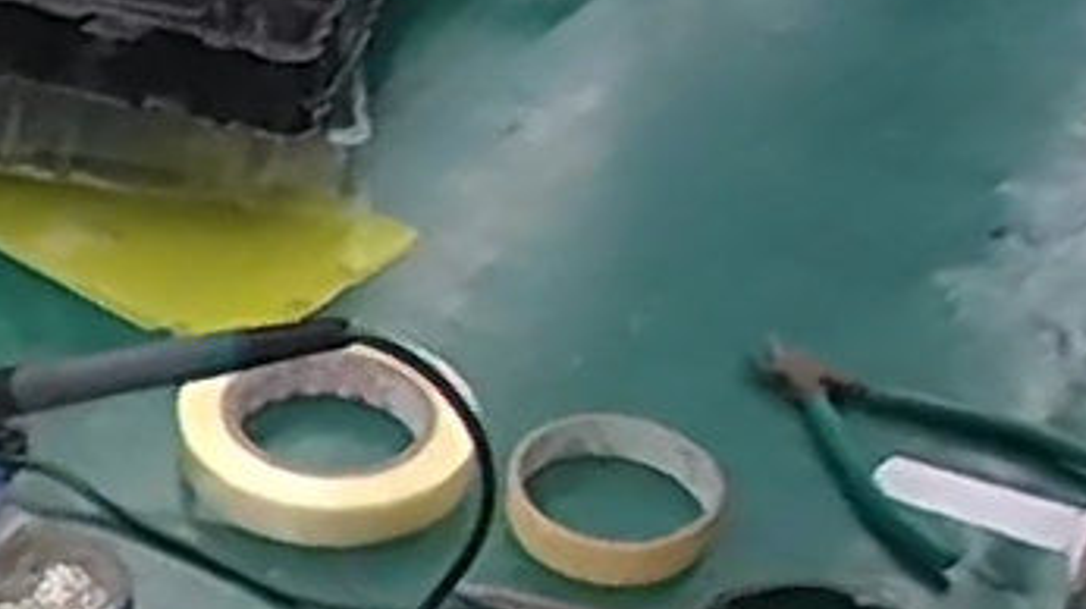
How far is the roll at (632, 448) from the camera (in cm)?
76.0
